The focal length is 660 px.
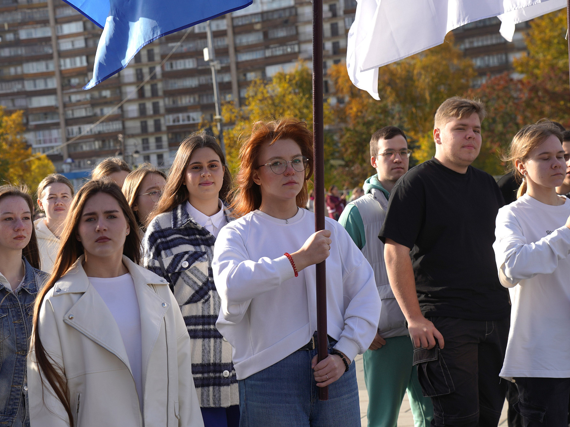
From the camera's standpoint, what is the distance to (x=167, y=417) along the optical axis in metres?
2.98

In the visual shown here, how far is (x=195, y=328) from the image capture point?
3.76 meters

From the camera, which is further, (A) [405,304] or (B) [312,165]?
(A) [405,304]

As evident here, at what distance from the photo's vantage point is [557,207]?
392 cm

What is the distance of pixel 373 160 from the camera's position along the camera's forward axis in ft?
17.8

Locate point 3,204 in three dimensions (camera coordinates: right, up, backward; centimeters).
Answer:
(-169, 5, -398)

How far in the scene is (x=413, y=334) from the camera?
3796 millimetres

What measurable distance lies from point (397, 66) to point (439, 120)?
4473cm

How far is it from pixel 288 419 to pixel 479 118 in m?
2.36

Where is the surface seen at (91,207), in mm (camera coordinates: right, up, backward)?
(-939, 30, -3209)

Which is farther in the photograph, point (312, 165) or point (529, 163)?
point (529, 163)

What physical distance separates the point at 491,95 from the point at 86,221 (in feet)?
124

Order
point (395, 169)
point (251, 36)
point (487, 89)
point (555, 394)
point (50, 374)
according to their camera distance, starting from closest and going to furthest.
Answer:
point (50, 374), point (555, 394), point (395, 169), point (487, 89), point (251, 36)

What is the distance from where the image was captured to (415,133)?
4691 cm

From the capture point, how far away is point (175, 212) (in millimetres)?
4071

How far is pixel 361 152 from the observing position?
42658mm

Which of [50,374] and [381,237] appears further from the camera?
[381,237]

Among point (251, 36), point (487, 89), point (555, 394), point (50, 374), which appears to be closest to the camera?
point (50, 374)

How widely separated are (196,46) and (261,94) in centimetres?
4247

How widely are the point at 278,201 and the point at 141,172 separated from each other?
2283 mm

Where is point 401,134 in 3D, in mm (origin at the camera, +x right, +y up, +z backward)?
(937, 637, -5323)

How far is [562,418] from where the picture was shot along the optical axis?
11.7 ft

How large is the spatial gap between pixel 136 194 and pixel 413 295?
88.6 inches
